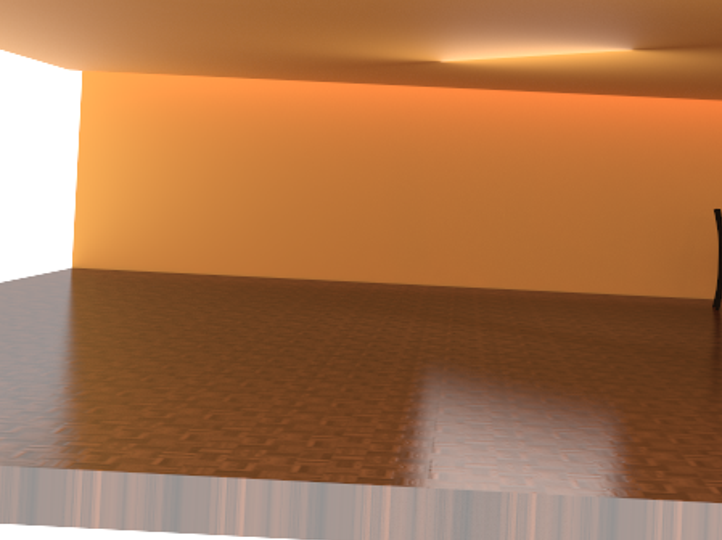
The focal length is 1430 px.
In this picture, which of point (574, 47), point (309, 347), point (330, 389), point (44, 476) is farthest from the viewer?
point (574, 47)

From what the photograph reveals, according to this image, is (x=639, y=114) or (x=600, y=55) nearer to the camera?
(x=600, y=55)

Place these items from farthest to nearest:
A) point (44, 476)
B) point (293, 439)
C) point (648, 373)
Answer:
point (648, 373) > point (293, 439) > point (44, 476)

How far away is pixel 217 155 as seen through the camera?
12624 millimetres

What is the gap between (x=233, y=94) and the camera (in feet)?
41.3

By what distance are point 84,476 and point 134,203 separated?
862 centimetres

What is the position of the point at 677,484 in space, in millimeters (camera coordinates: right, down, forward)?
(965, 652, 4359)

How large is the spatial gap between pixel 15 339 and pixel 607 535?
4021mm

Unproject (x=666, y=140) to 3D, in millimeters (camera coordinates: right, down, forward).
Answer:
(2677, -1129, 12334)

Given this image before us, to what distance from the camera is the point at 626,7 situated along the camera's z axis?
626 cm

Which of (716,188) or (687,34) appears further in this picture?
(716,188)

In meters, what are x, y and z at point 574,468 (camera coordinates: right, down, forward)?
(0.68, 0.63, 4.55)

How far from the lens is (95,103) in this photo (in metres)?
12.7

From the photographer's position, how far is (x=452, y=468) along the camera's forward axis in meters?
4.48

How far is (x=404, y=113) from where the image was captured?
12.5 meters

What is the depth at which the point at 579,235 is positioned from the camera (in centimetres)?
1244

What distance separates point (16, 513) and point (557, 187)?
8712 mm

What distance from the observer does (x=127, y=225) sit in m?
12.7

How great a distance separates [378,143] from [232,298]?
108 inches

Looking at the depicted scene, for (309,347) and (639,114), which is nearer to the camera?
(309,347)

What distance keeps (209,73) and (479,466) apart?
7.73 metres

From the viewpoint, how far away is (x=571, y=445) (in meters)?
4.95

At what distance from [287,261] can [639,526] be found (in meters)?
8.66
